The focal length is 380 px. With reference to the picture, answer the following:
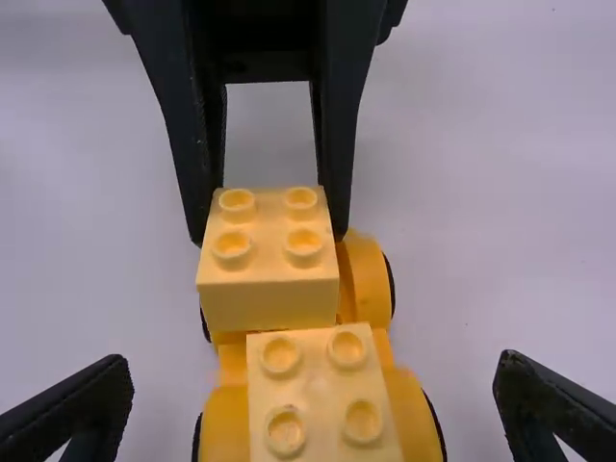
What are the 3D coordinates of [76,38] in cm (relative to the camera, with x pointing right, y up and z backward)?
(-17.4, 14.7, -28.0)

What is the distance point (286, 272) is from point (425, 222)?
0.105 meters

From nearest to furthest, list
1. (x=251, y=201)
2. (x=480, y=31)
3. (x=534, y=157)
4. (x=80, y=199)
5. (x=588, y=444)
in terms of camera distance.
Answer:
(x=588, y=444) → (x=251, y=201) → (x=80, y=199) → (x=534, y=157) → (x=480, y=31)

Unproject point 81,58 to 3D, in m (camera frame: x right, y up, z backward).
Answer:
(-0.159, 0.124, -0.261)

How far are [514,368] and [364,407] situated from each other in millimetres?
36

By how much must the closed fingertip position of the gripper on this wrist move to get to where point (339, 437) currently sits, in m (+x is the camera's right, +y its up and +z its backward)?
(0.006, -0.008, 0.016)

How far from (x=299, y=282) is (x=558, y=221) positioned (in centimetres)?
14.9

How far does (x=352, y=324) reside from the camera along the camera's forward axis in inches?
3.72

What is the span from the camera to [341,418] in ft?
0.266

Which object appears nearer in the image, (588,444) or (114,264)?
(588,444)

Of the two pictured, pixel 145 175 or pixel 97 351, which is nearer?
pixel 97 351

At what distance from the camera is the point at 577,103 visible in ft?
0.786

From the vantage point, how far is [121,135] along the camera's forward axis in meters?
0.207

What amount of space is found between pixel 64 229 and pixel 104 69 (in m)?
0.143

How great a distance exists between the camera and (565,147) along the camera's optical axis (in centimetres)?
21.0

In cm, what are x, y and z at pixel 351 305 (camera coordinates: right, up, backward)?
(1.3, -2.1, -11.5)

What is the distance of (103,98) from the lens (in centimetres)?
22.9

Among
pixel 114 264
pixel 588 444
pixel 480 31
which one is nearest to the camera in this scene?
pixel 588 444

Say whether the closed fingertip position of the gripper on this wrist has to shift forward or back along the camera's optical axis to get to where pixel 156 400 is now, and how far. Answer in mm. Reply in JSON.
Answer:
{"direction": "forward", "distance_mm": 26}

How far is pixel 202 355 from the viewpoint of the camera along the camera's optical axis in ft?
0.427

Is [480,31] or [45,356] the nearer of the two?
[45,356]

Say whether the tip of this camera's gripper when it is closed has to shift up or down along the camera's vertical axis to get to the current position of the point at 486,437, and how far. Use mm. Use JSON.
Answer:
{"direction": "down", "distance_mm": 28}

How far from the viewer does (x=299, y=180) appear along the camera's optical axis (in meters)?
0.188

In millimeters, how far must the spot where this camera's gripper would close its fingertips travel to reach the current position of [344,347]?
11

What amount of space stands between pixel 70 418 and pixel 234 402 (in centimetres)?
3.4

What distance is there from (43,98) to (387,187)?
21.4 cm

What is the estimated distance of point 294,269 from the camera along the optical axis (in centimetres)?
8.7
